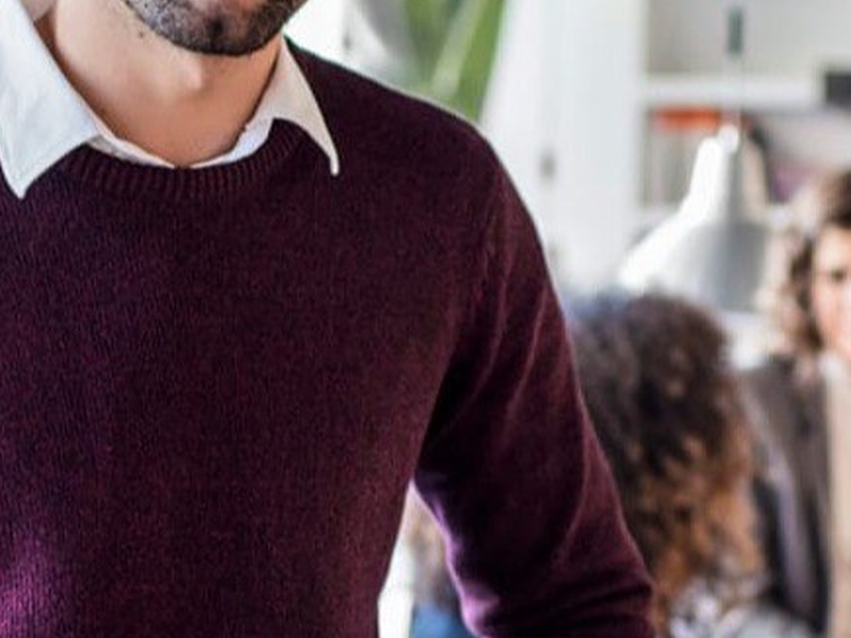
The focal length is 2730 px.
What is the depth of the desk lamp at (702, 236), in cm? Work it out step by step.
Edge pixels: (736, 123), (674, 296)
True size ≈ 32.9 cm
Apparent size = √((736 − 674)² + (296 − 123)²) = 184 px
Distance from the camera = focal length × true size / apparent size = 2730 × 32.9 / 184 = 488.1 cm
